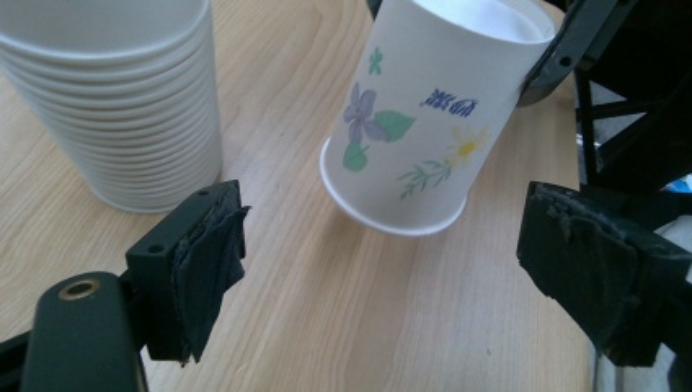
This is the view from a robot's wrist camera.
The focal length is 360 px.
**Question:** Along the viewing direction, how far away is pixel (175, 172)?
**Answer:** Close to 16.7 cm.

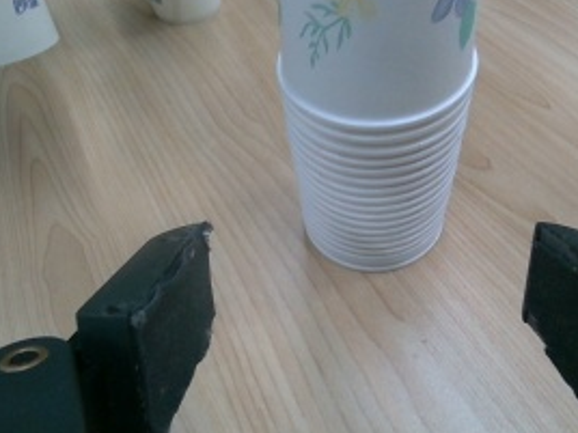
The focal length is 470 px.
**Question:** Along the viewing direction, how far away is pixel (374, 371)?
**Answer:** Close to 19.6 cm.

